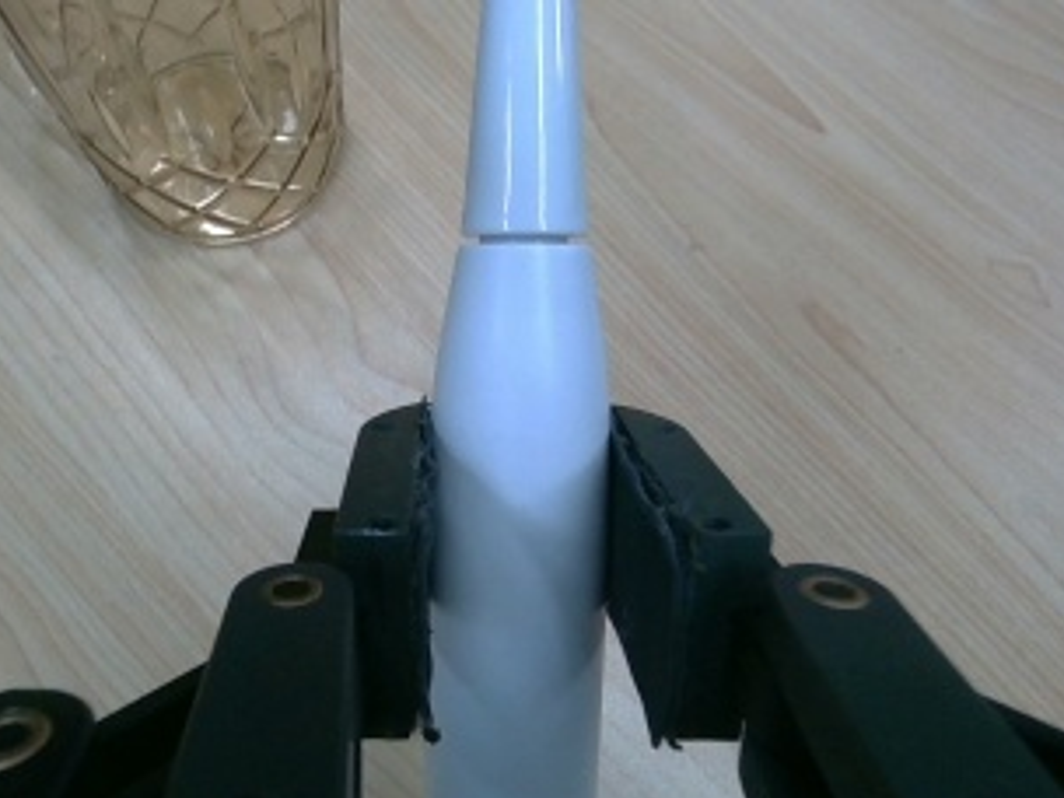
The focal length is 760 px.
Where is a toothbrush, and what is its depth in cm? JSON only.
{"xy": [519, 407], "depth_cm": 8.8}
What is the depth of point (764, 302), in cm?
21.9
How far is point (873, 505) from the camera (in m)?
0.202
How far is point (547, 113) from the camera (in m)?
0.087
